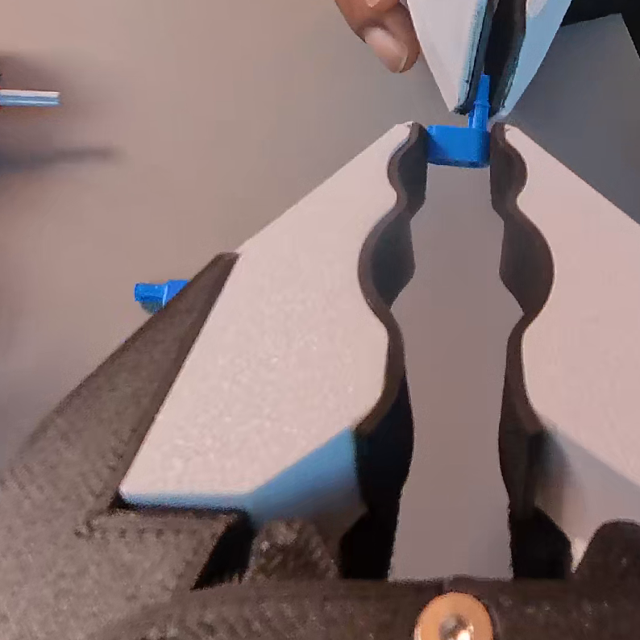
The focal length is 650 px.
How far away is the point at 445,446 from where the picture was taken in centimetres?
18.4

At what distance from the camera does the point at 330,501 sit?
7.5 cm

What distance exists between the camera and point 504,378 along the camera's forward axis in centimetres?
19.2

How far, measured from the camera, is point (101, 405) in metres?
0.083

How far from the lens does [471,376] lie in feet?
0.635

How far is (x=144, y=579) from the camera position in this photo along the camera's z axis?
6.7cm

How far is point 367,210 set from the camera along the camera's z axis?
0.104 m

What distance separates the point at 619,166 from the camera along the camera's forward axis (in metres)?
0.235
